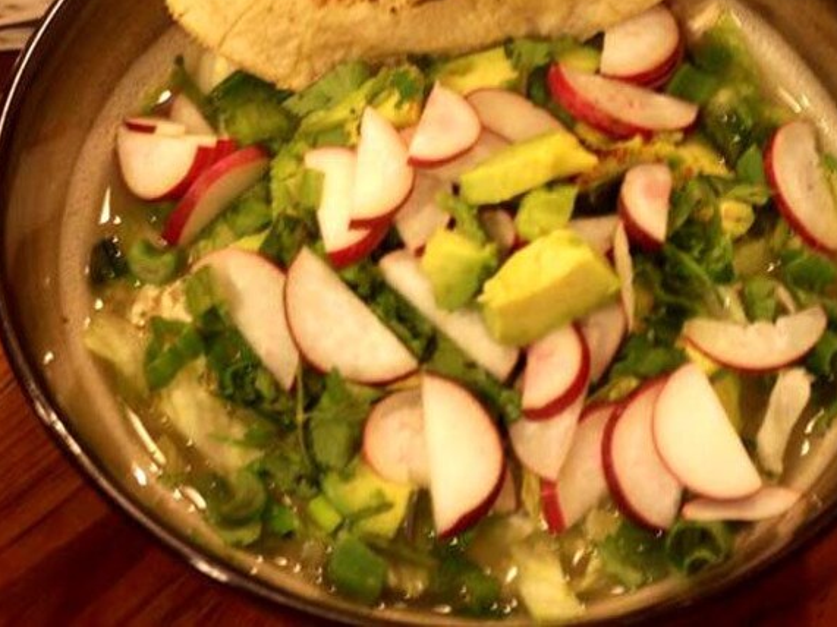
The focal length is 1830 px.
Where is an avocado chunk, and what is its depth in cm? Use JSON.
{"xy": [546, 287], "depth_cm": 35.2}
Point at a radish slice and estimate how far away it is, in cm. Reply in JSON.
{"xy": [459, 456], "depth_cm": 35.3}
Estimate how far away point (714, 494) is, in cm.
35.2
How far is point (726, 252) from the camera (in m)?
0.375
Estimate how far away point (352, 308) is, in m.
0.369
